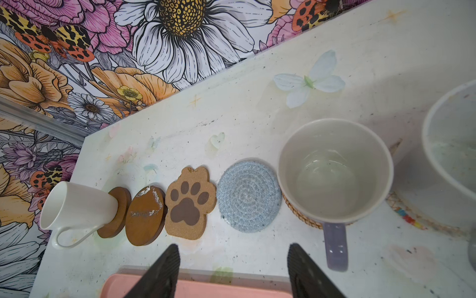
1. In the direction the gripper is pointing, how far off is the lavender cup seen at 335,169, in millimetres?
About 120mm along the axis.
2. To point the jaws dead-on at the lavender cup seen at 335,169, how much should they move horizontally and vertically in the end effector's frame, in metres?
The gripper should go 0.127m right and 0.022m down.
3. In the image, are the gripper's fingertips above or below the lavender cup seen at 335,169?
In the image, the gripper's fingertips are below the lavender cup seen at 335,169.
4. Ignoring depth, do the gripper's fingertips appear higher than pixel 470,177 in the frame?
No.
